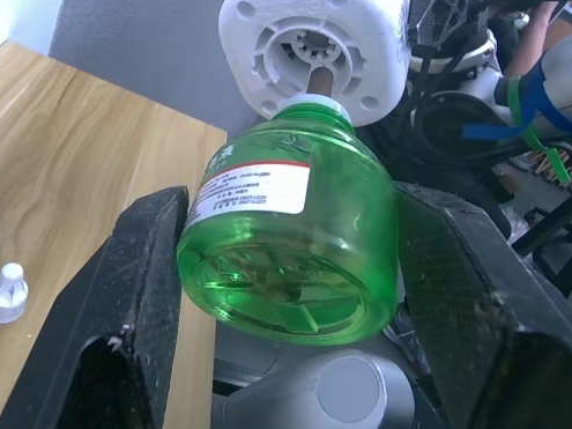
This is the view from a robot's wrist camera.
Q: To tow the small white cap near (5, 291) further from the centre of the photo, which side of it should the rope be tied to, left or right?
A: left
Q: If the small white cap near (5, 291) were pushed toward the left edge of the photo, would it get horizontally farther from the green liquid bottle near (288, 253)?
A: yes
